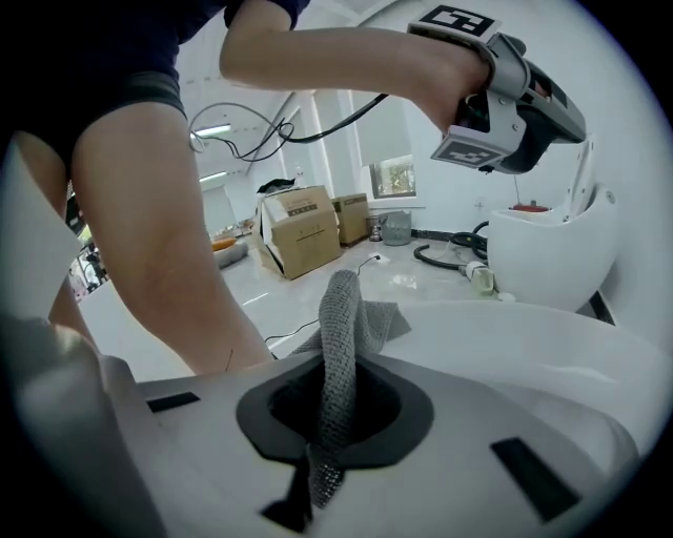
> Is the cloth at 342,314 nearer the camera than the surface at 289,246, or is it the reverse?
the cloth at 342,314
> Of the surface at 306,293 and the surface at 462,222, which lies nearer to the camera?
the surface at 306,293
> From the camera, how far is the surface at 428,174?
approximately 1.35 m
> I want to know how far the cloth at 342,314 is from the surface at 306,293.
approximately 1.01 m
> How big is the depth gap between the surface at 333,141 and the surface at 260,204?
approximately 1.06 m
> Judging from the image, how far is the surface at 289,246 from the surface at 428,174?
approximately 1.51 m
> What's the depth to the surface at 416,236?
approximately 1.70 m
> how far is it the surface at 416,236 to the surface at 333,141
approximately 2.03 m
